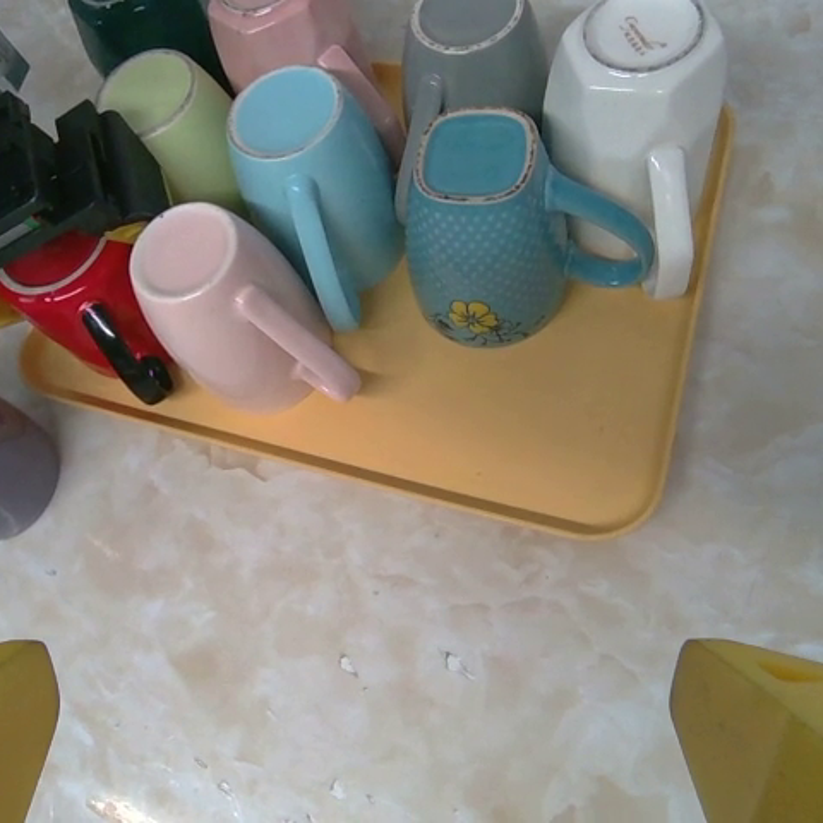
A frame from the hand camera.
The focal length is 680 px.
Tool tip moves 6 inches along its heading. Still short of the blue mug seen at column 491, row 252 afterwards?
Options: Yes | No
Yes
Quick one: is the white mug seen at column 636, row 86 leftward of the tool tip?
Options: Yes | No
No
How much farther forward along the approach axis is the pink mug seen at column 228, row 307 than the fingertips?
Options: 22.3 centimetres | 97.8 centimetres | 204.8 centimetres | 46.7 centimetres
22.3 centimetres
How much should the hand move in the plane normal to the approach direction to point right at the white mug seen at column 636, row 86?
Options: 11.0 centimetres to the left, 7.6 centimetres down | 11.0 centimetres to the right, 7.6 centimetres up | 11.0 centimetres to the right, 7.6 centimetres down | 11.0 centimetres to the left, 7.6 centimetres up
11.0 centimetres to the right, 7.6 centimetres up
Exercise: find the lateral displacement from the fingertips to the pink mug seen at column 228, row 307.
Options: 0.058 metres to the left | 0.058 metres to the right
0.058 metres to the left
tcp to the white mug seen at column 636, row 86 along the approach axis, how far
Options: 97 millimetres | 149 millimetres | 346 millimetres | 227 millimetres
227 millimetres
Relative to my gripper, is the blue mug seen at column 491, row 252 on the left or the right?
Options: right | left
right
